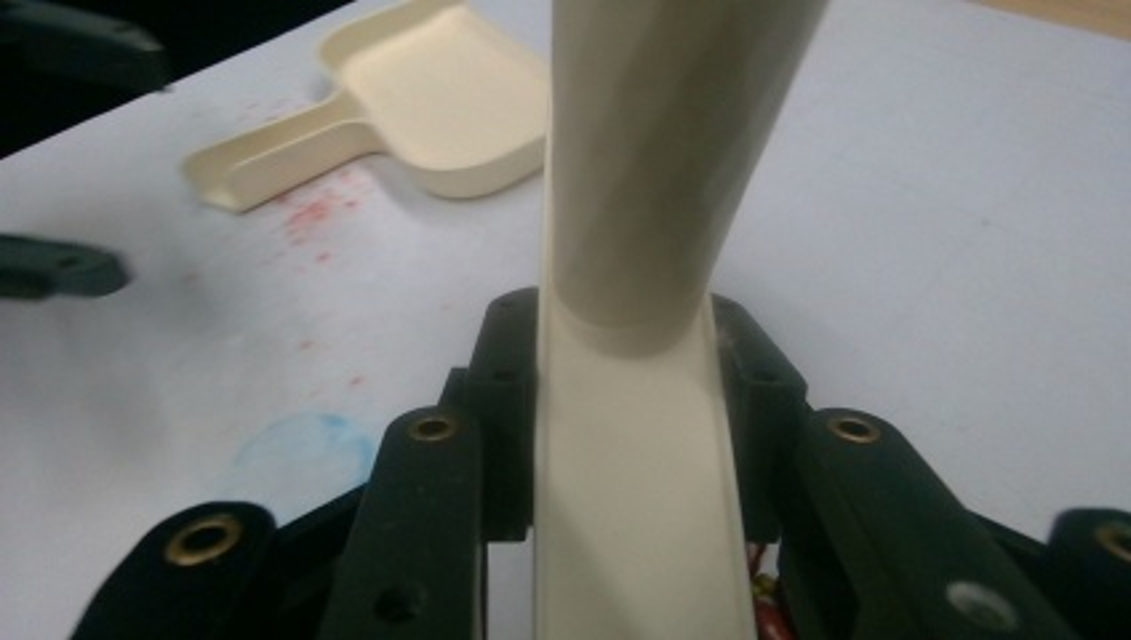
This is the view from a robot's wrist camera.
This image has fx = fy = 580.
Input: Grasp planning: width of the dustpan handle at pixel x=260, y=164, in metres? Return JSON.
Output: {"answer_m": 0.030}
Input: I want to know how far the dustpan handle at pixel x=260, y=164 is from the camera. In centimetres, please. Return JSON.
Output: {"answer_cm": 25.6}
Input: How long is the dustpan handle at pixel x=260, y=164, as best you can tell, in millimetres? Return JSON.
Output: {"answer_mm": 82}
